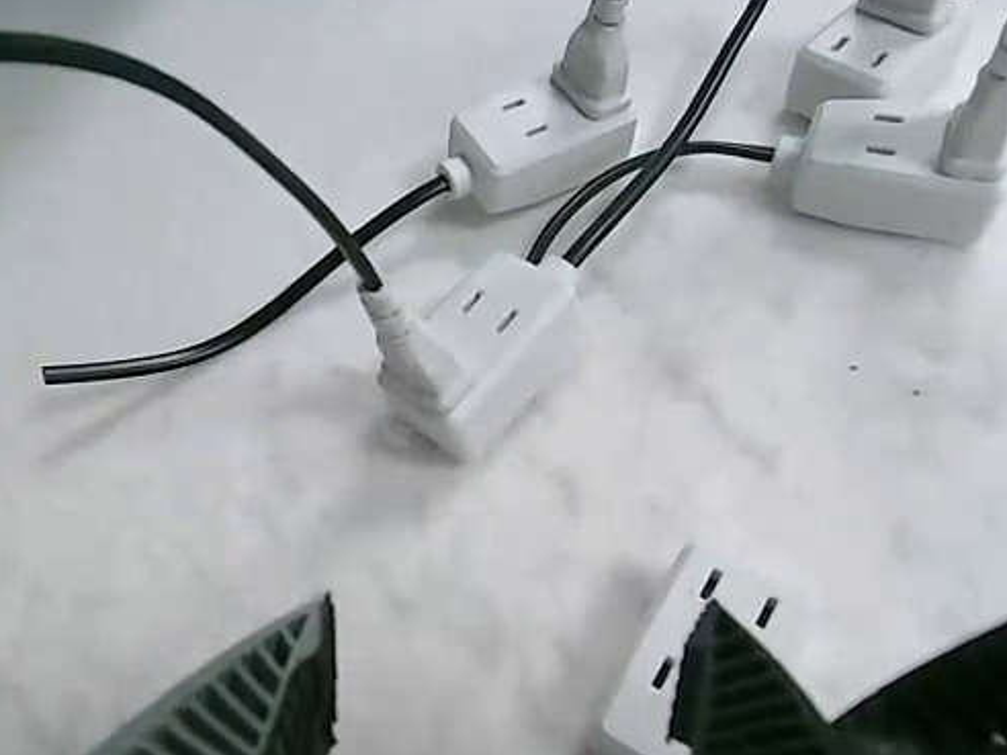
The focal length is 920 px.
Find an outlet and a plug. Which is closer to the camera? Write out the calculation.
Outlet: pixel (527, 144), depth ≈ 25.4 cm
Plug: pixel (500, 334), depth ≈ 22.1 cm
Compare the depths: 22.1 < 25.4
Answer: plug
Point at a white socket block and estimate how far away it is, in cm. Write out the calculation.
Position in the image: (864, 170)
Endpoints: (879, 229), (899, 108)
Size in pixels = √((899 − 879)² + (229 − 108)²) = 123 px
Real size ≈ 3.1 cm
Distance = focal length × real size / size in pixels = 920 × 3.1 / 123 = 23.2 cm
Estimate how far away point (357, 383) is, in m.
0.25
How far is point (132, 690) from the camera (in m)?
0.22
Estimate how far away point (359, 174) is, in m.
0.29
